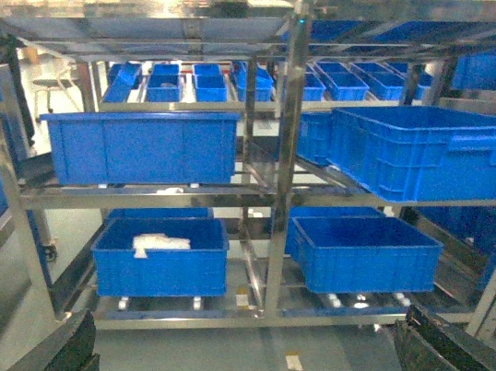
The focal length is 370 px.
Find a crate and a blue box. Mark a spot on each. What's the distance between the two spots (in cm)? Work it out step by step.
Crate: at (194, 272), depth ~ 115.9 cm
Blue box: at (100, 147), depth ~ 90.6 cm
Offset across the image ~ 39.4 cm
Depth offset = 115.9 - 90.6 = 25.3 cm
Distance = sqrt(offset across the image**2 + depth offset**2) = sqrt(39.4**2 + 25.3**2) = 46.8 cm
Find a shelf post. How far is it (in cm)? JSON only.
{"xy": [300, 22], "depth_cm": 74.5}
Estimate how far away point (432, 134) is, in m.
0.75
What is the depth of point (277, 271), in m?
1.03
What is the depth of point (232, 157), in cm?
94.6
